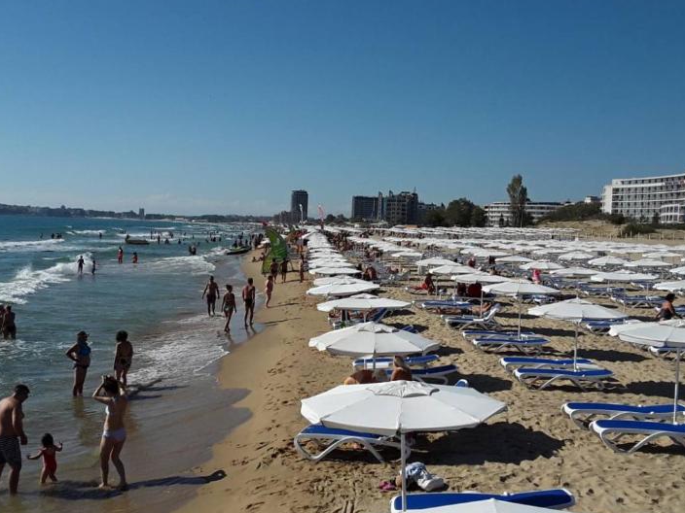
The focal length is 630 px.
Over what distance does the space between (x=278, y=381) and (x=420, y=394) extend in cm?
613

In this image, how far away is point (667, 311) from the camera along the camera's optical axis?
14.3m

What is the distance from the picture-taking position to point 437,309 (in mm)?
17465

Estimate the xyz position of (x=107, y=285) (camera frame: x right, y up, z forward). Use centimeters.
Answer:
(-1099, -135, 2935)

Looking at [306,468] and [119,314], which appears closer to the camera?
[306,468]

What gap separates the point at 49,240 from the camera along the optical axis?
79303 mm

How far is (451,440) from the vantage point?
761cm

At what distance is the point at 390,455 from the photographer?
7228mm

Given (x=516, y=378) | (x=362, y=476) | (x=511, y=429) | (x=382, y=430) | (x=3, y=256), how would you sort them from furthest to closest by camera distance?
(x=3, y=256)
(x=516, y=378)
(x=511, y=429)
(x=362, y=476)
(x=382, y=430)

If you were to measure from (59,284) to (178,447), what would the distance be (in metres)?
23.6

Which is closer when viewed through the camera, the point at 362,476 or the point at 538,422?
the point at 362,476

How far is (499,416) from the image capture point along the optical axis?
330 inches

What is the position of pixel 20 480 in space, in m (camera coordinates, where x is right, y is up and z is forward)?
(-3.69, -2.58, 7.19)

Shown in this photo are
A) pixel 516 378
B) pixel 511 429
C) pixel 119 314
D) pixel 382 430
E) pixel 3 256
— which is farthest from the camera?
pixel 3 256

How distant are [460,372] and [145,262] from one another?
38.2 m

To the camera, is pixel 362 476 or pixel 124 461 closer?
pixel 362 476

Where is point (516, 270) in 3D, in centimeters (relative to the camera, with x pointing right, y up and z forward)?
(802, -66, 2930)

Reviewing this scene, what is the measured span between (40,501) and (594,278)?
15.5 m

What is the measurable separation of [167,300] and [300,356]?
12.4m

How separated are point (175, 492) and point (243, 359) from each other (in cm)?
691

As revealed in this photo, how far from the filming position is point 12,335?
50.9 ft

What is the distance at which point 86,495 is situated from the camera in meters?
6.85

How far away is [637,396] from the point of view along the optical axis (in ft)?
31.0
